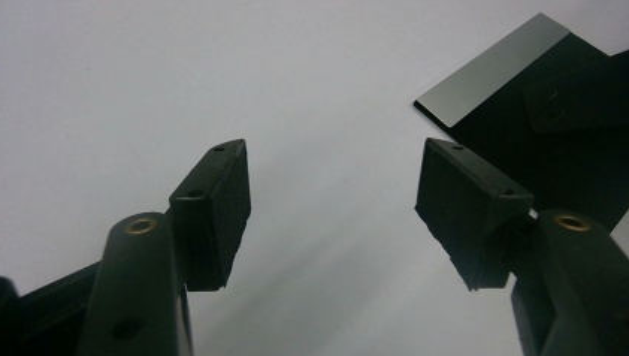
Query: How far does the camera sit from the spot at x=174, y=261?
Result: About 6.5 centimeters.
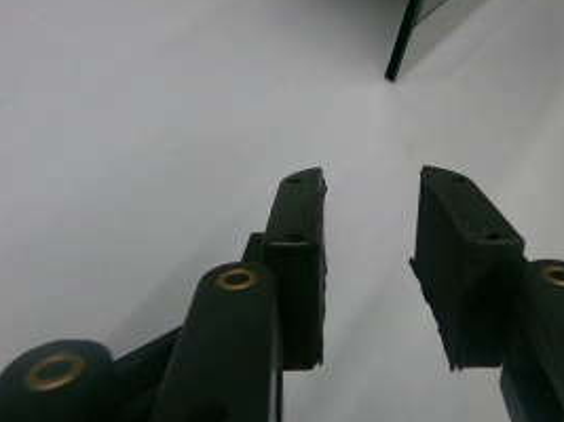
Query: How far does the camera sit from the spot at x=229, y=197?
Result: About 16.6 centimeters.
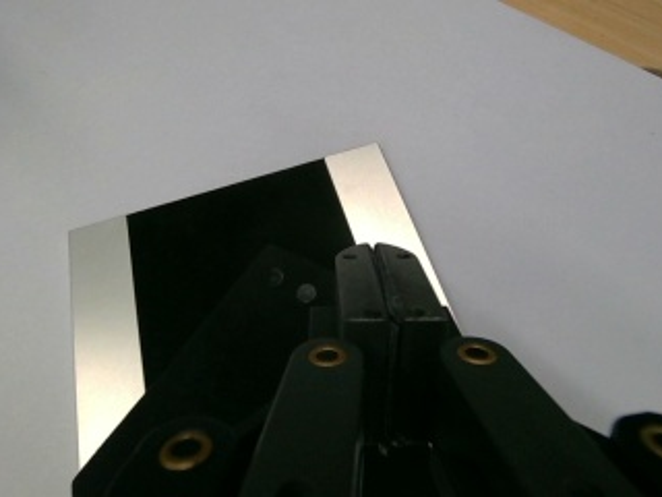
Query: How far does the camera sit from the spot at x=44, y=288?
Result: About 21.4 centimeters.
